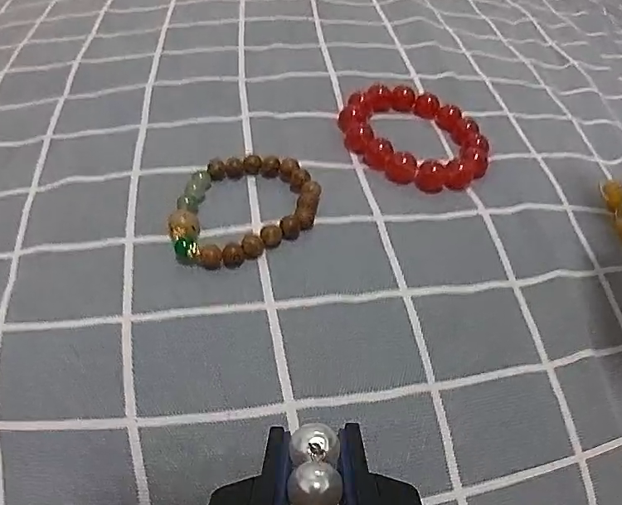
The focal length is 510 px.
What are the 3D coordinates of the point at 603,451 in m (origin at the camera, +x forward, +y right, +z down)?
(0.155, 0.109, 0.070)

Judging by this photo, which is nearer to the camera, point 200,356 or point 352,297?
point 200,356

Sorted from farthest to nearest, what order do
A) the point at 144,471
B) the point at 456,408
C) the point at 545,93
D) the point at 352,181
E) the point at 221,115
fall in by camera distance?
the point at 545,93
the point at 221,115
the point at 352,181
the point at 456,408
the point at 144,471

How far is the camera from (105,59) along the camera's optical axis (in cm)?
27.5

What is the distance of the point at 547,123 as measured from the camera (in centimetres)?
27.4

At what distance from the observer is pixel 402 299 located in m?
0.18

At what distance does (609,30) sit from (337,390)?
0.47 meters

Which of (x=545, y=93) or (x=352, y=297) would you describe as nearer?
(x=352, y=297)

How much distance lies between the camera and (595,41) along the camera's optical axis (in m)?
0.38

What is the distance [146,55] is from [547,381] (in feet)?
0.89

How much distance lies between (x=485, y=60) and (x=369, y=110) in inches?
4.91

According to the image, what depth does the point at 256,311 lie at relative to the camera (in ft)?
0.56

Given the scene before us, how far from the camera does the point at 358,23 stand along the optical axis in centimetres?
32.6

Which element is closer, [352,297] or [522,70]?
[352,297]

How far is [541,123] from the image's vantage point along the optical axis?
0.27 metres

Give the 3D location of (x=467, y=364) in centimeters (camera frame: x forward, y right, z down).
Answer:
(17.0, 5.5, 3.8)

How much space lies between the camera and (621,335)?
18.6 cm

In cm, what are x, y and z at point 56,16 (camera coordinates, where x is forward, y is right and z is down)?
(31.5, -18.5, -18.2)

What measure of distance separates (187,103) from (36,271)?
0.12 metres

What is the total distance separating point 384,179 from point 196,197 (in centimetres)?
8.3

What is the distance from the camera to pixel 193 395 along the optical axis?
15.2cm

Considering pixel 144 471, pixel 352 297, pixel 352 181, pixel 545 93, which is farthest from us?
pixel 545 93

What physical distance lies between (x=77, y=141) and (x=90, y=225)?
0.06 m
